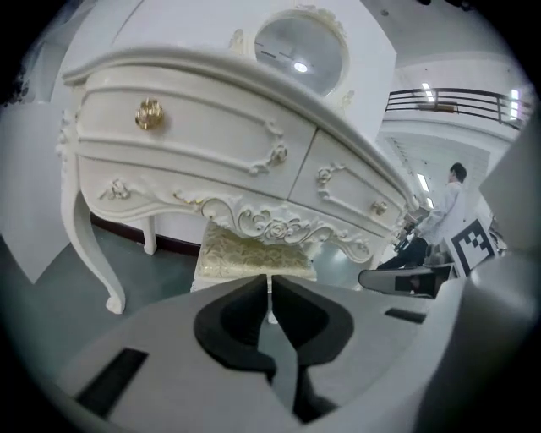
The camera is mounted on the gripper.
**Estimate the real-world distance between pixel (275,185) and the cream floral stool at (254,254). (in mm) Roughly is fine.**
I'd say 226 millimetres.

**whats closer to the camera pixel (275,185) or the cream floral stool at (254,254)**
Pixel (275,185), it seems.

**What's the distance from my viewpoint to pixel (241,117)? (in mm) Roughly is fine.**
It's roughly 139 millimetres from the lens.

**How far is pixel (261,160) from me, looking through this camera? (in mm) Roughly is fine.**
171 millimetres, roughly.

